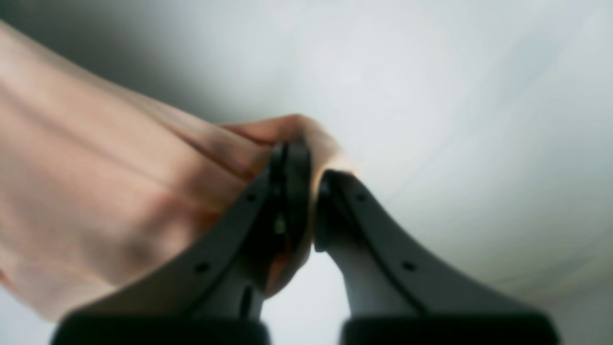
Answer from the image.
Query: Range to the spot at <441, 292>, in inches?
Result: roughly 2.0 in
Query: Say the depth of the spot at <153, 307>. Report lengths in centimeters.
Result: roughly 4.7 cm
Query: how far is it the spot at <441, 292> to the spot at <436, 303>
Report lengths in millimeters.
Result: roughly 4 mm
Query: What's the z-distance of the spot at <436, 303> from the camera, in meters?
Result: roughly 0.048 m
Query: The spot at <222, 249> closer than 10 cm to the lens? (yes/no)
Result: yes
